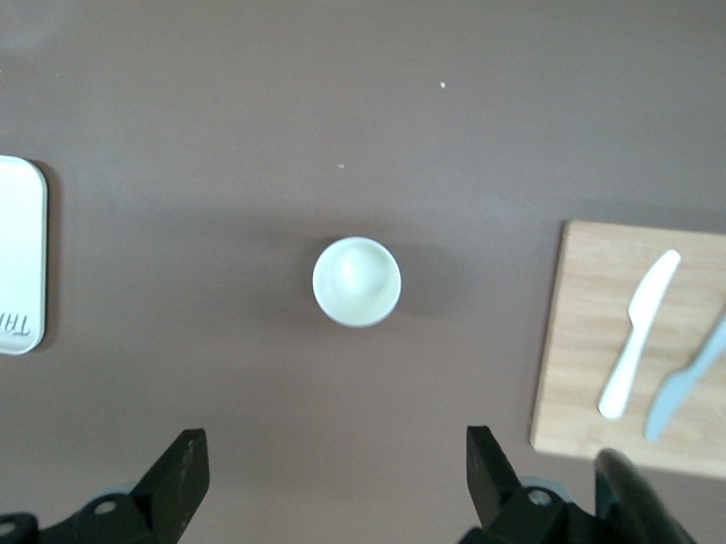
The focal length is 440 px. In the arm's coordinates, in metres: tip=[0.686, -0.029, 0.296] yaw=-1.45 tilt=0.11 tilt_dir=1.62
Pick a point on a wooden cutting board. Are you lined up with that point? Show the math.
Wooden cutting board: pixel (606, 260)
Spot straight below the gripper: (380, 311)
Error right in the picture ≈ 0.215 m
Error up in the picture ≈ 0.041 m
Picture right, in the arm's axes = (cos(yaw), sin(yaw)) = (cos(-1.45), sin(-1.45)) = (0.121, -0.993)
Picture up, in the arm's axes = (-sin(yaw), cos(yaw)) = (0.993, 0.121)
Move = error right × picture right + error up × picture up = 0.215 × (0.121, -0.993) + 0.041 × (0.993, 0.121) = (0.067, -0.209) m
Target = tip + move = (0.686, -0.029) + (0.067, -0.209) = (0.753, -0.238) m
Distance to move = √(0.067² + (-0.209)²) = 0.219 m
Lined up (within 0.02 m)? 0.219 ≥ 0.02, so no
